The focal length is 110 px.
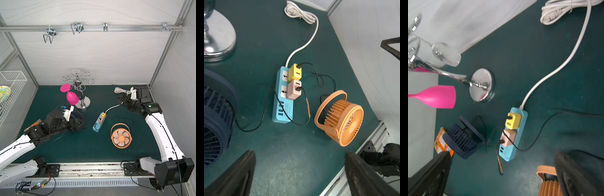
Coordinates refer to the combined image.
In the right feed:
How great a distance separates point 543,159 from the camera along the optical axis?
12.78 inches

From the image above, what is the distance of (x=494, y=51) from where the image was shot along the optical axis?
0.498 meters

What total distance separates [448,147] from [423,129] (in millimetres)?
271

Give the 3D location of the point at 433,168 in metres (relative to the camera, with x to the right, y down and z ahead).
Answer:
(-0.055, 0.050, 0.080)

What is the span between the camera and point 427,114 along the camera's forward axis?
693mm

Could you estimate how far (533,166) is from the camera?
336 millimetres

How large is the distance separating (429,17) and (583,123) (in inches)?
26.33

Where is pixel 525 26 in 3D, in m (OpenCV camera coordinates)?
(0.074, -0.258, 0.427)

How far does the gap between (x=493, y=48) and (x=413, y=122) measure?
24.66 inches

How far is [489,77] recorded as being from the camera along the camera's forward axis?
1.524ft

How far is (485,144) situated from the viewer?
0.446 m

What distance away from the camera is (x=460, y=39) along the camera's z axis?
577 mm

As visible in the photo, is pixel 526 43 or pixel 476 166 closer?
pixel 526 43

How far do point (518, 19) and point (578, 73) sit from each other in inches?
12.30

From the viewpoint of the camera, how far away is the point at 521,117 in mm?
353

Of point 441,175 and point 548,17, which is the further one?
point 548,17

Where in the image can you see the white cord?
[560,68]

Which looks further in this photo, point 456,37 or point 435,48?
point 456,37
